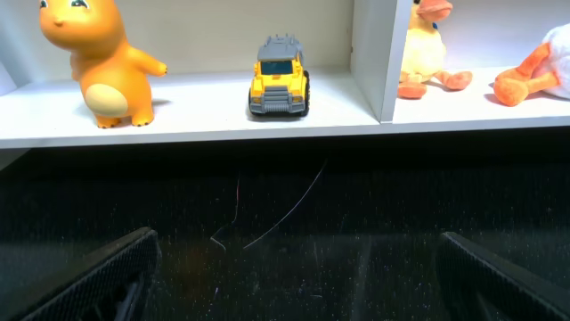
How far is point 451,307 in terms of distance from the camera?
0.087 meters

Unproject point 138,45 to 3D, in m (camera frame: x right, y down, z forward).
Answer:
(-0.216, -0.177, 0.441)

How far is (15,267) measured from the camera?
0.285 metres

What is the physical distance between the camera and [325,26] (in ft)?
1.383

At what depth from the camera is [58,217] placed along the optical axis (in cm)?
34.4

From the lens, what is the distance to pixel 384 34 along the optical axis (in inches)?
10.78

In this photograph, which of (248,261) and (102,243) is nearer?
(248,261)

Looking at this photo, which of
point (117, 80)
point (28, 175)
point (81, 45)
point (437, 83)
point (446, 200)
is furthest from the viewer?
point (28, 175)

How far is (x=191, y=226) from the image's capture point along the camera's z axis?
319mm

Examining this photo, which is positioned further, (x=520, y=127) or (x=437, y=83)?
(x=437, y=83)

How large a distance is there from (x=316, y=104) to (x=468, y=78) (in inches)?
7.52

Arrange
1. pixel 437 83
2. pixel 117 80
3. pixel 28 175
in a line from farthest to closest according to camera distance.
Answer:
pixel 28 175 → pixel 437 83 → pixel 117 80

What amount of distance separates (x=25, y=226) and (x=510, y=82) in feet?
1.889

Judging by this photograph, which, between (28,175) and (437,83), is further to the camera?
(28,175)

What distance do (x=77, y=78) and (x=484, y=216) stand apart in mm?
450

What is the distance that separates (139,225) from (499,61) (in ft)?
1.791

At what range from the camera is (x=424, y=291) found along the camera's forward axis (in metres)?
0.243

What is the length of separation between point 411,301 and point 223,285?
15.9cm

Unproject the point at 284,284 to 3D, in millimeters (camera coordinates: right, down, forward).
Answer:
(5, 109, 254)

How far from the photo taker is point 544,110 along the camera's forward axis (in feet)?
0.990

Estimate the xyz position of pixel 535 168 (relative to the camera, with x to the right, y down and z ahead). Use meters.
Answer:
(0.337, 0.009, 0.375)

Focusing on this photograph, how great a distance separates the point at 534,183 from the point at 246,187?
356mm

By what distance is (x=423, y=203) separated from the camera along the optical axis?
1.087 ft
